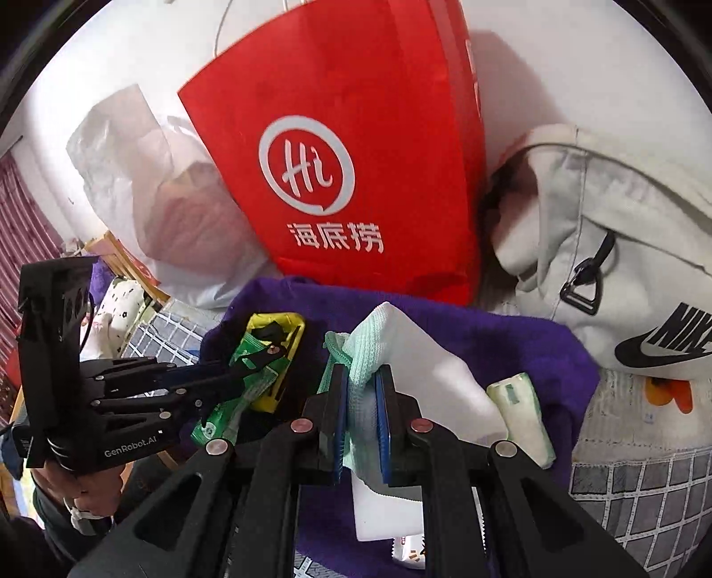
the pale green tissue pack at pixel [521, 418] camera distance: 110 mm.
the purple towel at pixel [512, 347] depth value: 191 mm.
distance camera to point [337, 526]: 148 mm.
shallower of point [175, 414] and point [318, 313]: Point [175, 414].
